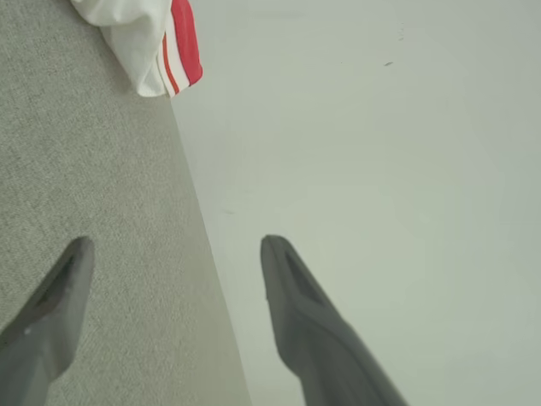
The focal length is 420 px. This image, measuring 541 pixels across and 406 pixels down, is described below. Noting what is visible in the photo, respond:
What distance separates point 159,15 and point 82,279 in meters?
0.18

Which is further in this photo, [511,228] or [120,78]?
[511,228]

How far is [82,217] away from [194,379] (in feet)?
0.65

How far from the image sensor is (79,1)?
203 mm

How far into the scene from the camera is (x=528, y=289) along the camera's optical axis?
764mm

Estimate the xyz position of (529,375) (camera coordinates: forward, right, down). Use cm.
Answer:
(85.4, 47.4, 32.3)

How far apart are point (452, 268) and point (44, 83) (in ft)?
2.33

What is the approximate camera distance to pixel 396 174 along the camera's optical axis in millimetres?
674

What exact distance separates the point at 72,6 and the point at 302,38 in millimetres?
403

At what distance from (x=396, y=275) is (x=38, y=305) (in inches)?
28.88

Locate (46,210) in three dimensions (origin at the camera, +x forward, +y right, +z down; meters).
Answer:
(0.175, -0.102, 0.003)

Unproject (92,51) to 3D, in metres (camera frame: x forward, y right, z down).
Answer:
(0.239, -0.106, -0.092)

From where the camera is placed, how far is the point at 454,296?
0.78 meters

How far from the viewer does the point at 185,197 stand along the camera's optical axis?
38.4cm

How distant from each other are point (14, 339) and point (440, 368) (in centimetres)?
91.6

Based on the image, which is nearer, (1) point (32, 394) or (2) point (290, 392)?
(1) point (32, 394)

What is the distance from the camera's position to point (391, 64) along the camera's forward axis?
1.978 feet

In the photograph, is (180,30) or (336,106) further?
(336,106)

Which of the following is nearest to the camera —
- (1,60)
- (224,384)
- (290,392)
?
(1,60)

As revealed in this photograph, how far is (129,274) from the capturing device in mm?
245

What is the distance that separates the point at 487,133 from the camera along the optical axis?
25.47 inches

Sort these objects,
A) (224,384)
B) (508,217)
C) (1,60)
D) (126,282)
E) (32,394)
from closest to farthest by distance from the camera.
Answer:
(32,394) < (1,60) < (126,282) < (224,384) < (508,217)

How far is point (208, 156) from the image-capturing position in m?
0.65
